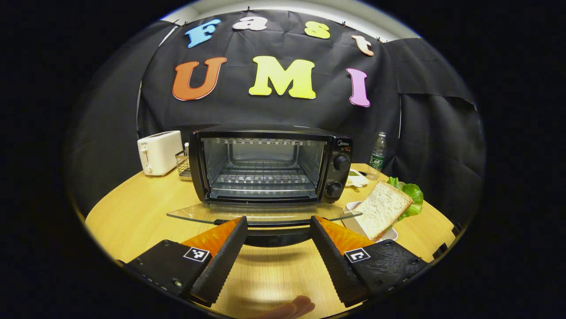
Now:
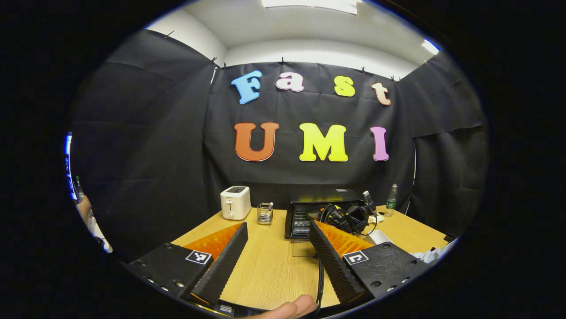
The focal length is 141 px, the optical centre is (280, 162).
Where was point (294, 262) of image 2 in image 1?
hidden
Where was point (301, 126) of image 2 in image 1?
[255, 58]
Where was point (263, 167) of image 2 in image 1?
[202, 106]
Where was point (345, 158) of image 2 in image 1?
[311, 96]
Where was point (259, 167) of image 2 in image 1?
[197, 106]
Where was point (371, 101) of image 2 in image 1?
[349, 46]
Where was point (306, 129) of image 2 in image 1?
[261, 61]
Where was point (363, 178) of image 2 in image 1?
[335, 124]
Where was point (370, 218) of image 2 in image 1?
[349, 178]
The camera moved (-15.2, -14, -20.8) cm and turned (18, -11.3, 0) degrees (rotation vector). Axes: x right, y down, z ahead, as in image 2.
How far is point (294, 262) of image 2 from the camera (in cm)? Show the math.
In image 1: hidden, so can't triangulate
Depth by eye ≈ 32.6 cm
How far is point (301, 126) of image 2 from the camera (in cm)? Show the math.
In image 1: (255, 58)
Lens distortion: too large to triangulate
Depth by eye ≈ 92.7 cm
